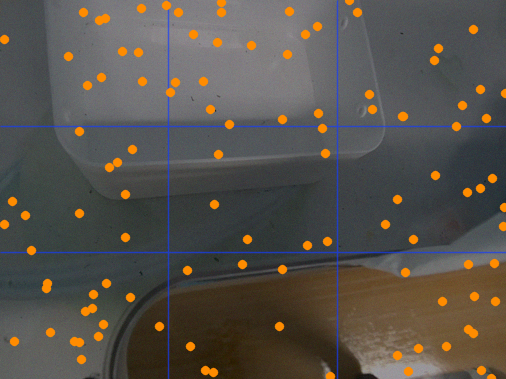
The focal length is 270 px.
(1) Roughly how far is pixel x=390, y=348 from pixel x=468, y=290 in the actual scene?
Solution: about 1.3 inches
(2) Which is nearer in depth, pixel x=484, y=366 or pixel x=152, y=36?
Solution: pixel x=484, y=366
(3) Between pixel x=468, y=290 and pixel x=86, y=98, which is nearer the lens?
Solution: pixel x=468, y=290
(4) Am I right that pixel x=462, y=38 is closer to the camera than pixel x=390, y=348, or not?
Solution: no
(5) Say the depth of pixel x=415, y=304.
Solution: about 3.7 inches
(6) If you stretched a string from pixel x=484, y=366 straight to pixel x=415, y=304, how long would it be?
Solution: about 1.4 inches
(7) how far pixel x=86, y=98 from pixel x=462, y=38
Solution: about 14.7 inches
